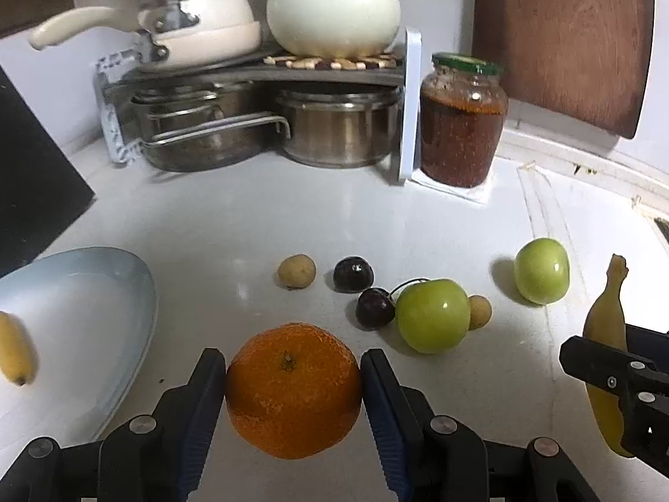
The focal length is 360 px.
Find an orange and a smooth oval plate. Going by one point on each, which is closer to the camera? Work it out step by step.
Orange: pixel (295, 379), depth ≈ 10.1 cm
Smooth oval plate: pixel (86, 305), depth ≈ 25.8 cm
Depths: 10.1 < 25.8
Answer: orange
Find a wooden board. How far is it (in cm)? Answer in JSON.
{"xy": [538, 28], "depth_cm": 29.8}
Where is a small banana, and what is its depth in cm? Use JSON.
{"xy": [9, 342], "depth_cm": 20.2}
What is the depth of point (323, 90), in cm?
35.7
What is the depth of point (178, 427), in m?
0.074
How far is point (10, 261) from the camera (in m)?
0.286
